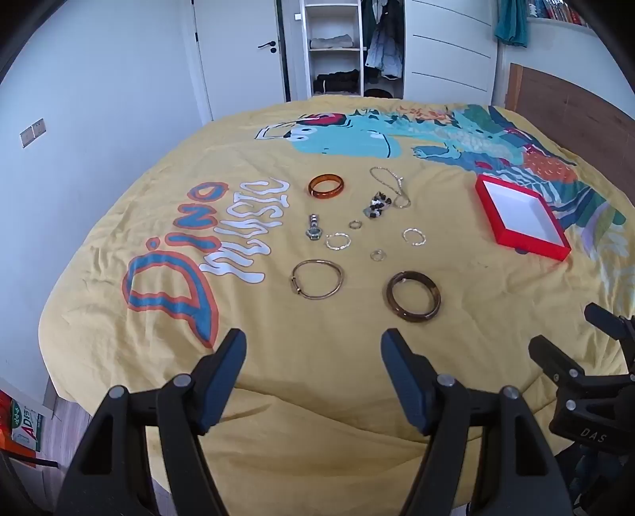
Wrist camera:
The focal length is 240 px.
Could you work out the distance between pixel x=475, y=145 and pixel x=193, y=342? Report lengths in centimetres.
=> ~98.3 cm
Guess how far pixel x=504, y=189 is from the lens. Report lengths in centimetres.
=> ~44.0 cm
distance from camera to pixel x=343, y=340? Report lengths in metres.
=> ~0.265 m
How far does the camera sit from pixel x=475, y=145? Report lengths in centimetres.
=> ~65.6 cm
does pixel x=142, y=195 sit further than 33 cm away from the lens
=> yes
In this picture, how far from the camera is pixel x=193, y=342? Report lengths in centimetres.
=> ~26.2 cm
